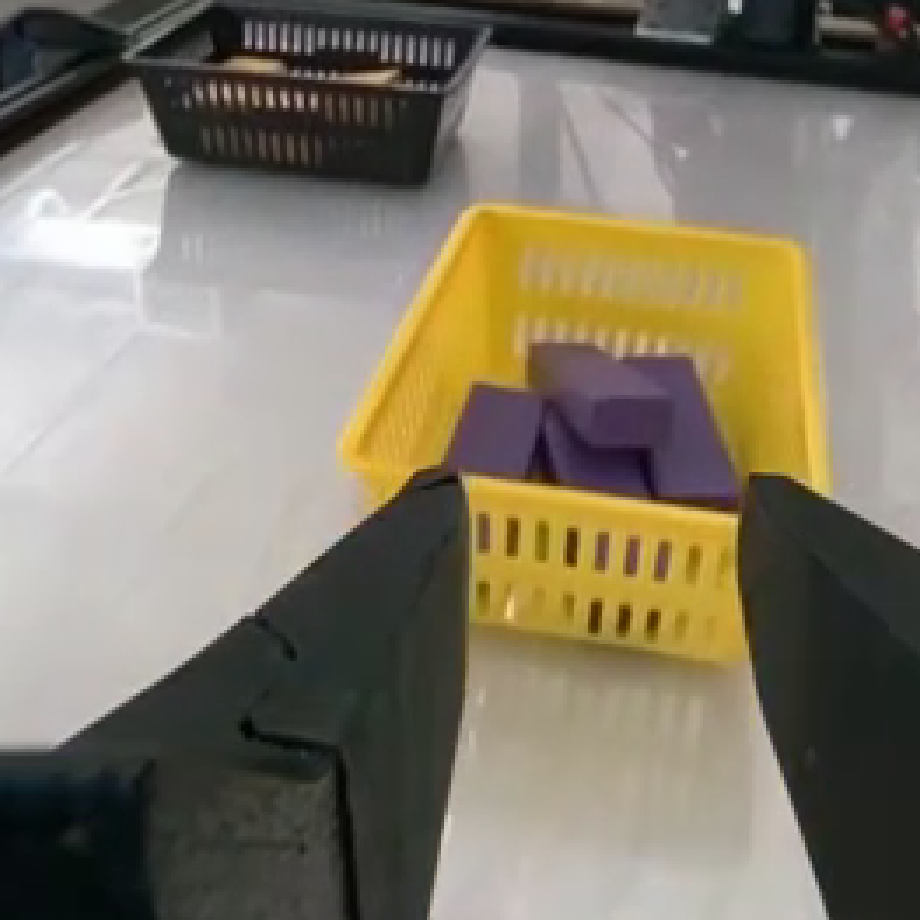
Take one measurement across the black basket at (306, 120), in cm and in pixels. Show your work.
Actual size ≈ 16.1 cm
Edges: (133, 67), (463, 107)
Size in the image = √((463 − 133)² + (107 − 67)²) = 332 px
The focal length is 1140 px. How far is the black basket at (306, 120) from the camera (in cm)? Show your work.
Distance from the camera = focal length × actual size ÷ size in the image = 1140 × 16.1 ÷ 332 = 55.3 cm
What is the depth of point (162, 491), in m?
0.342
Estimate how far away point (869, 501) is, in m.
0.371
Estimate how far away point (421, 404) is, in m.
0.328
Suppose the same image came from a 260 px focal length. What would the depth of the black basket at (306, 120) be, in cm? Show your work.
Distance from the camera = focal length × actual size ÷ size in the image = 260 × 16.1 ÷ 332 = 12.6 cm
